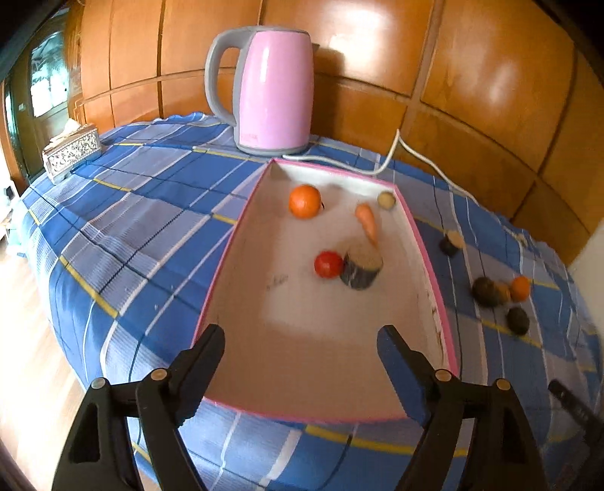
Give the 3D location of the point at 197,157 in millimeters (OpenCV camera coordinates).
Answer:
(-186, -191, 362)

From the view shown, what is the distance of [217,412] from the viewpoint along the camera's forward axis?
0.127m

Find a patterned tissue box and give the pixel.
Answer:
(71,152)

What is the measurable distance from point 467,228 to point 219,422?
17.89 inches

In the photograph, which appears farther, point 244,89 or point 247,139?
point 247,139

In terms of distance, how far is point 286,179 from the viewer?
314 mm

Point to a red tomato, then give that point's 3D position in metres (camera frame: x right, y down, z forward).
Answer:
(328,264), at (0.024, 0.002, 0.194)

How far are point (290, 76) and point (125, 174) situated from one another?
1.107 ft

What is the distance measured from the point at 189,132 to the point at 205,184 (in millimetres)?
295

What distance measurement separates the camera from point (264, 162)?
14.00 inches

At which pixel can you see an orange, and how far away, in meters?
[305,201], 0.236 meters

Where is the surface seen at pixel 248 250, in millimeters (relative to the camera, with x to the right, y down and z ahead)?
(-49, -11, 218)

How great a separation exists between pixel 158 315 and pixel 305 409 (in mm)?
134

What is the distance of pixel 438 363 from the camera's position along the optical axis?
153 mm

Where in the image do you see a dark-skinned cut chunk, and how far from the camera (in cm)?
(360,268), 18.9 cm

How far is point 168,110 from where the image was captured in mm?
567

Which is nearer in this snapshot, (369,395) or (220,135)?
(369,395)

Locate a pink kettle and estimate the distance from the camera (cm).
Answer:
[272, 90], 29.0 cm

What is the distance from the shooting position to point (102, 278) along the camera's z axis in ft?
0.563

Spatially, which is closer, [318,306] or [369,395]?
[369,395]

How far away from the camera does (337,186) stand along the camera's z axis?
0.320 metres

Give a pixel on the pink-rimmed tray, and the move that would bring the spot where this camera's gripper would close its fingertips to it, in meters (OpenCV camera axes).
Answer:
[402,264], offset (0.113, -0.033, 0.106)

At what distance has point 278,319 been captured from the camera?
0.577 feet
